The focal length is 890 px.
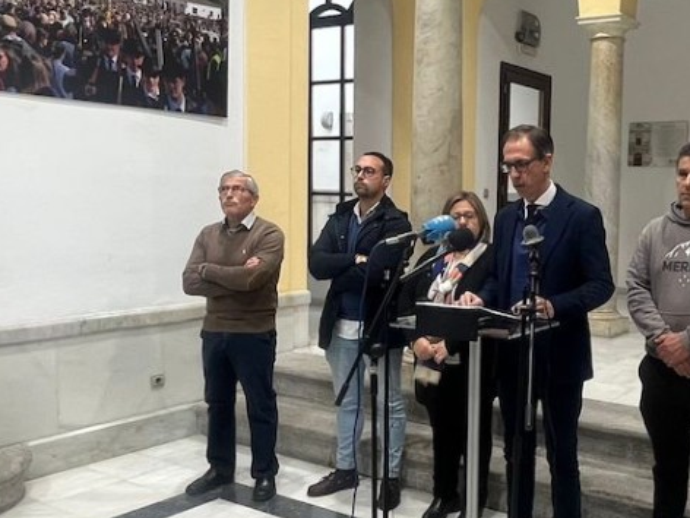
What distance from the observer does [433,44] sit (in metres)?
5.09

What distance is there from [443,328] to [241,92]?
3.86 meters

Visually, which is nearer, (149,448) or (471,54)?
(149,448)

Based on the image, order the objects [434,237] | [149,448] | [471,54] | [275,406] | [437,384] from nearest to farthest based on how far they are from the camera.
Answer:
[434,237], [437,384], [275,406], [149,448], [471,54]

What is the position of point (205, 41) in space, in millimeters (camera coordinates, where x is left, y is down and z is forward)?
(787, -1278, 5740)

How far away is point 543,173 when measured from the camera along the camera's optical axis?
2.97 meters

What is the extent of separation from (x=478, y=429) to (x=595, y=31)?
17.9ft

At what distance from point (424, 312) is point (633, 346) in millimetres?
4800

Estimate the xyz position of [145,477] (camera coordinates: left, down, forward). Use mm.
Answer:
(1016, 1152, 4874)

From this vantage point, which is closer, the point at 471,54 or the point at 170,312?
the point at 170,312

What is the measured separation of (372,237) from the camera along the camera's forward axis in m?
4.09

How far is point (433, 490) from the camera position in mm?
4091

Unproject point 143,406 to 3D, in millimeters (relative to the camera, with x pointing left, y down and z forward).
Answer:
(1142, 872, 5495)

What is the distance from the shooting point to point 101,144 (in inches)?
208

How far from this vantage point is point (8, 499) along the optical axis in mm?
4428

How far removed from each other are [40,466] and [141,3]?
2566mm

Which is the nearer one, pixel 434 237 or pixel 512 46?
pixel 434 237

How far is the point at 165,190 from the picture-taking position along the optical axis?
5592 millimetres

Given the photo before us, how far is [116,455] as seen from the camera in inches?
208

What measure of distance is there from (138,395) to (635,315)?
329cm

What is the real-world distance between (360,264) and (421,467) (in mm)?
1123

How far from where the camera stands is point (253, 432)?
14.6 feet

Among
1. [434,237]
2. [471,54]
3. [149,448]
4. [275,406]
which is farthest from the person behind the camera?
[471,54]
